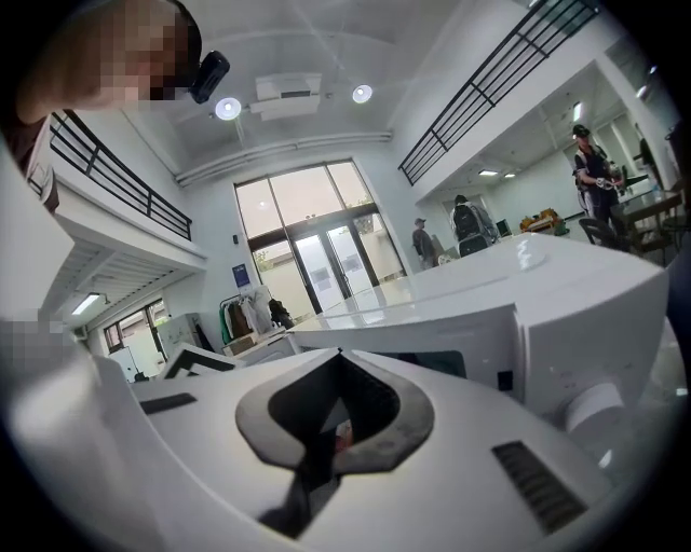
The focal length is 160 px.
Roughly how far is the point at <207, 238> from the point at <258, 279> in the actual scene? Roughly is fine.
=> 1.5 m
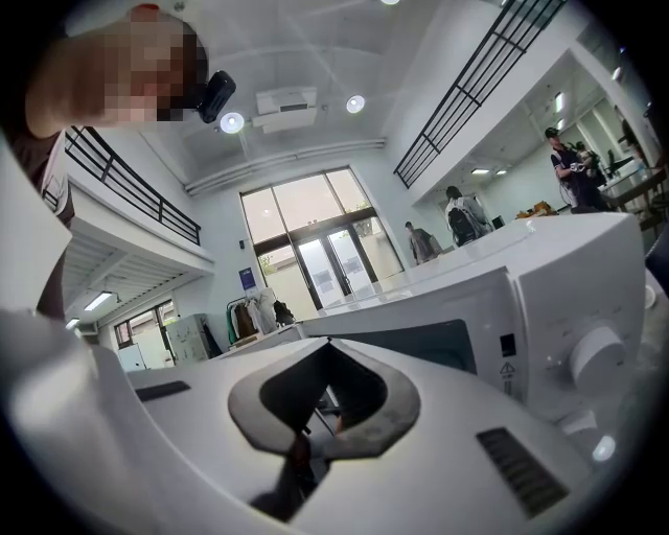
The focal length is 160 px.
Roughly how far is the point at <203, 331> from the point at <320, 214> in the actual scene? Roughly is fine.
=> 3.8 m
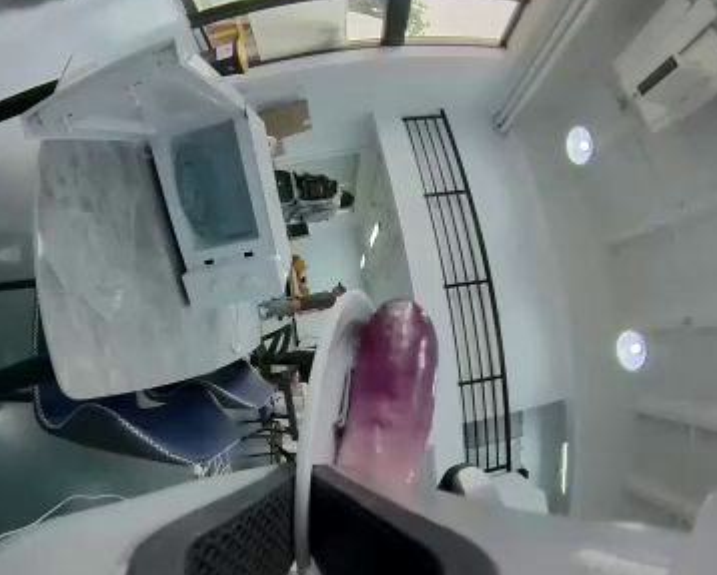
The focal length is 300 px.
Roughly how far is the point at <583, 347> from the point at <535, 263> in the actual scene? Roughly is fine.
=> 1.6 m
